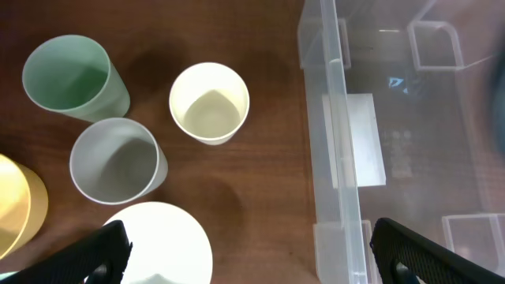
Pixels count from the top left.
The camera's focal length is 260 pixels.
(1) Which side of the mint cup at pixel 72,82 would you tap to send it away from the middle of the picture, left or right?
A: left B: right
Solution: B
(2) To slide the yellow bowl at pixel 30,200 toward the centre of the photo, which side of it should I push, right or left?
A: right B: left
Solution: B
